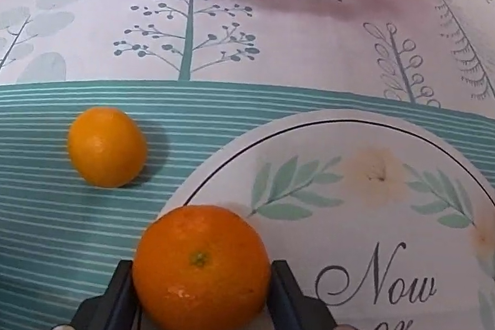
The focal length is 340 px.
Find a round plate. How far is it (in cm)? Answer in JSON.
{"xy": [396, 154], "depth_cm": 14.8}
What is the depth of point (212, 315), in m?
0.095
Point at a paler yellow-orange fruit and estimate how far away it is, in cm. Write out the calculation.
Position in the image: (107, 147)
Edge pixels: (107, 107), (107, 187)
Apparent span = 187 - 107 = 80 px
Actual span ≈ 3.2 cm
Depth = focal length · actual span / apparent span = 340 · 3.2 / 80 = 13.6 cm
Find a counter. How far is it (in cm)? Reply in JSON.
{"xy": [257, 48], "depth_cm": 18.0}
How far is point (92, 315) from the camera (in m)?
0.087
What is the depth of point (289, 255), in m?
0.131
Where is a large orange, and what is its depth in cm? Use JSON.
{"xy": [201, 270], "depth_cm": 9.7}
